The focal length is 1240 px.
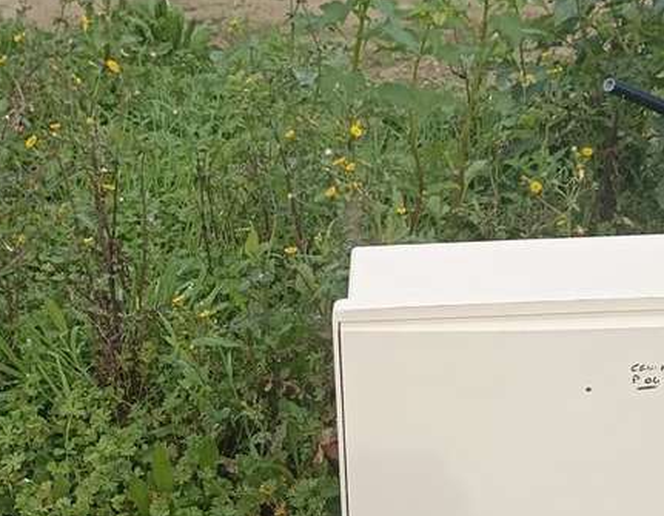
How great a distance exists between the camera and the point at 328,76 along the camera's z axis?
401 centimetres

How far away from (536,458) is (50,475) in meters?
1.57

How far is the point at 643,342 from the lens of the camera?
1.71 metres

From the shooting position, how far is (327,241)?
336cm

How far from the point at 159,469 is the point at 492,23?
1833 mm

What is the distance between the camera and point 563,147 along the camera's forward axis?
4.12 meters

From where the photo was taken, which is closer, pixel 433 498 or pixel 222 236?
pixel 433 498

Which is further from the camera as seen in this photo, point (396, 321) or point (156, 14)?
point (156, 14)

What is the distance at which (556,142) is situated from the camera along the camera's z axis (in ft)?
13.5

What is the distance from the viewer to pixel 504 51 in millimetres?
4129

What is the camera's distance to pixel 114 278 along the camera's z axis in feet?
11.0

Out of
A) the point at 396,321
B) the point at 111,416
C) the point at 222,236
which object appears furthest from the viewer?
the point at 222,236

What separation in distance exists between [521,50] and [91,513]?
227cm

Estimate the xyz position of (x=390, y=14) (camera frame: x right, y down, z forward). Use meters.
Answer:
(0.17, -0.72, 3.81)

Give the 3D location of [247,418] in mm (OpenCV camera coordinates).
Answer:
(-210, 397, 3047)

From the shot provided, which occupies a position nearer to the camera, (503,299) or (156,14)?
(503,299)

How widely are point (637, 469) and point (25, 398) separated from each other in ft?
6.28

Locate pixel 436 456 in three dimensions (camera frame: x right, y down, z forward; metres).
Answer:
(0.15, 0.29, 1.77)

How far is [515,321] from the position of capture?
170cm

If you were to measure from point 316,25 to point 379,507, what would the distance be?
2.61 m

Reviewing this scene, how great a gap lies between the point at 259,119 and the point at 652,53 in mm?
1227

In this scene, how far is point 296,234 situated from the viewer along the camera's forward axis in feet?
11.8

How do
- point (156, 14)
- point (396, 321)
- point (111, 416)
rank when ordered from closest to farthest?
point (396, 321) < point (111, 416) < point (156, 14)
